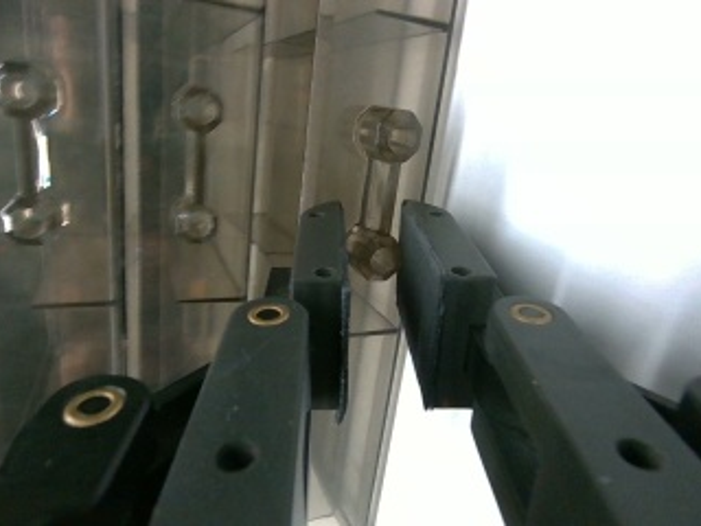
Prompt: Compute the norm of the vector from pixel [99, 456] to pixel [393, 229]. (in cm)
Response: 7.3

Prompt: What's the range from the camera to pixel [99, 456]? (in cm)
Response: 4.9

Prompt: Tell me how far into the scene pixel [73, 165] sits, measured from the camera. (in cm)
Response: 10.0

